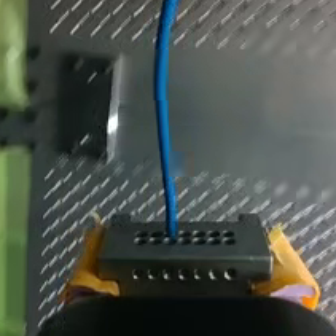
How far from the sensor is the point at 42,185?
1.621 feet

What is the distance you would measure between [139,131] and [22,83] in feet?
0.406

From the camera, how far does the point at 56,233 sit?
1.647 ft

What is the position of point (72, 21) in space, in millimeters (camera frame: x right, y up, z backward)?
(-89, 137, -454)

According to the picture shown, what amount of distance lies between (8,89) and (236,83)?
0.732ft

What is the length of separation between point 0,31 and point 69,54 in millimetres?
71

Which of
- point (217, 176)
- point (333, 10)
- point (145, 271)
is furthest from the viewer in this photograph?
point (217, 176)

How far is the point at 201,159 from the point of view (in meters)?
0.457

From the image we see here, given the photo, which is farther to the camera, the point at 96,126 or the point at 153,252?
the point at 96,126

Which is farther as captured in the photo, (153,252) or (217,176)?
(217,176)

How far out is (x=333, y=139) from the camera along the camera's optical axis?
43.0cm

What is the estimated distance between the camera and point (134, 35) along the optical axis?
0.445m

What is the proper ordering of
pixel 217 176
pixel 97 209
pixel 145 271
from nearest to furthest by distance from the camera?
pixel 145 271
pixel 217 176
pixel 97 209

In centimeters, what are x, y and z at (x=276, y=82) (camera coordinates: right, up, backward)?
(9.7, 7.7, -43.0)

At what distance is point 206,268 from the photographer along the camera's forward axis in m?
0.110

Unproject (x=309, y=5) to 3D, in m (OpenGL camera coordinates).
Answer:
(0.121, 0.138, -0.411)

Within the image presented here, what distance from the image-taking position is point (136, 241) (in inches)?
4.64

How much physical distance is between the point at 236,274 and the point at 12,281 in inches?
18.23

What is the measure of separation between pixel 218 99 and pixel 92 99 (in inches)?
4.73

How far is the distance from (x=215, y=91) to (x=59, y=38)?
0.156 meters

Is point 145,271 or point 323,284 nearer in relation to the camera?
point 145,271

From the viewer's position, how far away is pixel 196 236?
4.73 inches

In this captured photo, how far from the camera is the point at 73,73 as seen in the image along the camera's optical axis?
460 millimetres
